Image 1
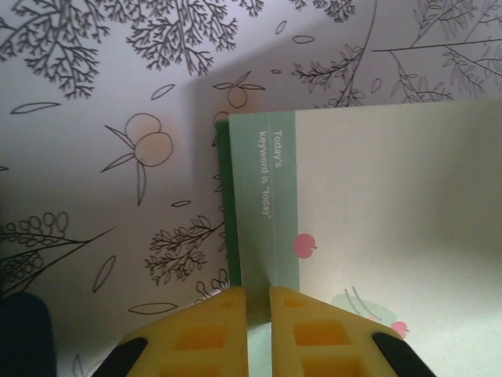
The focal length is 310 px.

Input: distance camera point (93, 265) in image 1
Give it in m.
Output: The camera is 0.084 m from point (93, 265) in image 1.
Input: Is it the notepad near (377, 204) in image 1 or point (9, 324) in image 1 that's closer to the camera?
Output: That's point (9, 324) in image 1.
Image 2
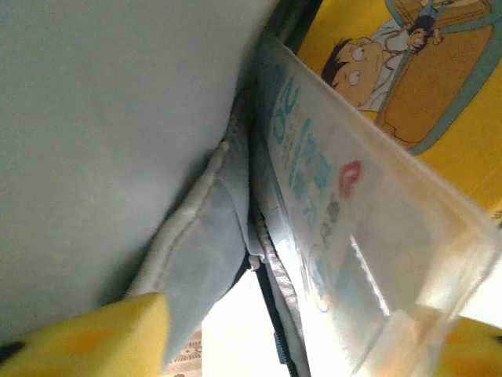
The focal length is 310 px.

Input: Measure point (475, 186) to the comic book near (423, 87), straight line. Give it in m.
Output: That's roughly 0.043 m.
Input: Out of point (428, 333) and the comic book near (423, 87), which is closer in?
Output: Point (428, 333) is closer to the camera.
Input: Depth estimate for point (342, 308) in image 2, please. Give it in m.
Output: It's about 0.095 m away.
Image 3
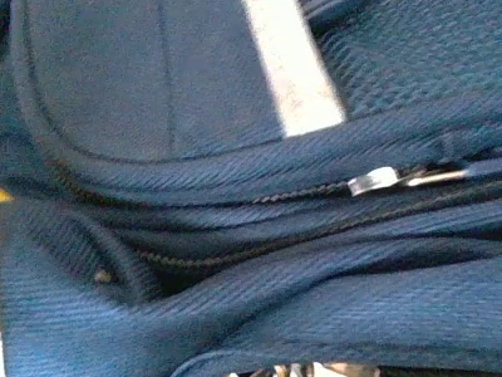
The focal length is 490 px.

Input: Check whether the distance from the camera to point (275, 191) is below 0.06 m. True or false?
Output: false
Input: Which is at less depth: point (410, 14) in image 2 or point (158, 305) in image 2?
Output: Point (158, 305) in image 2, by the look of it.
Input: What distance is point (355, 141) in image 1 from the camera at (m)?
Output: It's 0.114 m away.
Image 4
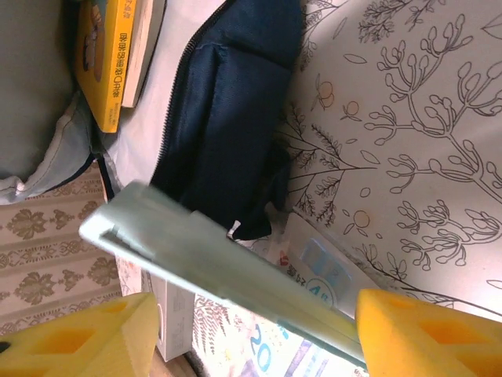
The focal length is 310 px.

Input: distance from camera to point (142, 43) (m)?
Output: That's 0.272 m.
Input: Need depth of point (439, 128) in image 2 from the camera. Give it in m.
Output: It's 0.111 m away.
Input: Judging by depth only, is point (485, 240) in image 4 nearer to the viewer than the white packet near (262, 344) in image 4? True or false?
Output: true
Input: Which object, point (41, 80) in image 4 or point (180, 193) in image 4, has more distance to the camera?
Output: That would be point (41, 80) in image 4.
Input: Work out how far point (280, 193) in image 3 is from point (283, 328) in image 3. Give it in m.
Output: Close to 0.025 m.
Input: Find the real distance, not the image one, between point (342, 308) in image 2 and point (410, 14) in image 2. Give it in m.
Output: Somewhere around 0.120 m.
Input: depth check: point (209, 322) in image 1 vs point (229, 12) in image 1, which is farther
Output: Point (229, 12) in image 1 is further away.
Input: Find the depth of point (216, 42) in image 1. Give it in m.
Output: Approximately 0.092 m.
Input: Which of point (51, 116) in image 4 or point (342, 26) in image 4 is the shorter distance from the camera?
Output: It's point (342, 26) in image 4.
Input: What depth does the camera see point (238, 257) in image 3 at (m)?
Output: 0.080 m or so.
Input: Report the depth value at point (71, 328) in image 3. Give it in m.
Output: Approximately 0.072 m.
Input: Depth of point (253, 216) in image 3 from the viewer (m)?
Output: The camera is 0.080 m from point (253, 216) in image 3.
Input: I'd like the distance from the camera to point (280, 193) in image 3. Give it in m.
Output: Close to 0.081 m.
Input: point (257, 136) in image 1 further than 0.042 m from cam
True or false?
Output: true
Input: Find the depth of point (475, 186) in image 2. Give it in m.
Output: Looks like 0.100 m.
